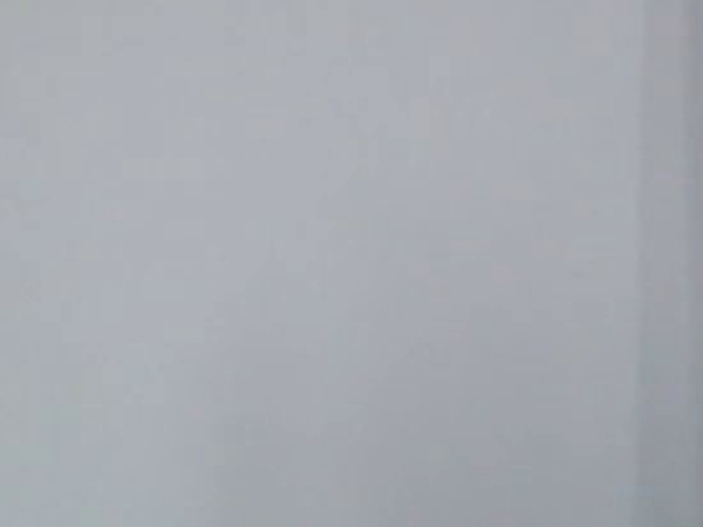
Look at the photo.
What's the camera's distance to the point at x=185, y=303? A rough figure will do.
17 in.

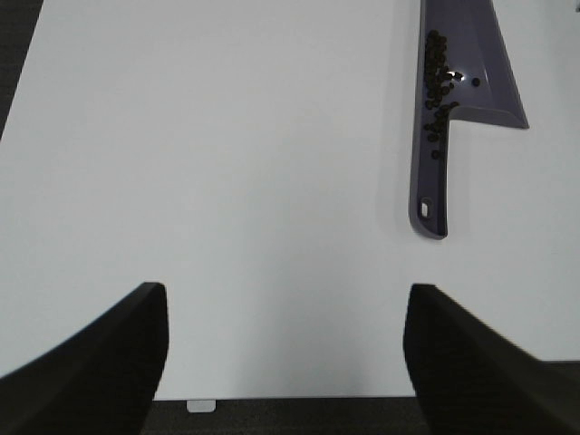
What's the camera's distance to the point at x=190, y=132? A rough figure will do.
17 in.

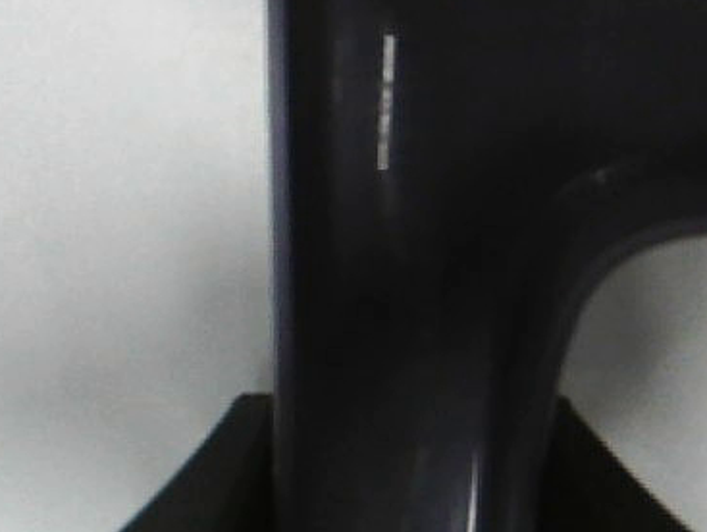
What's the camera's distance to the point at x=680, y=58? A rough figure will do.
4 in.

